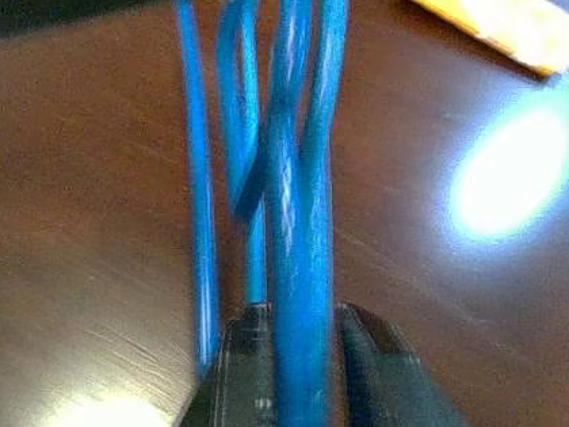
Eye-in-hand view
Please tell me the depth of the surface at (130, 400) as seen from the camera. [mm] No need to be exact.
183 mm
What depth would a depth sensor at the camera report for the surface at (313, 416)? [mm] No need to be exact.
83 mm
The surface at (514, 324) further away than the surface at (23, 298)? Answer yes or no.
yes
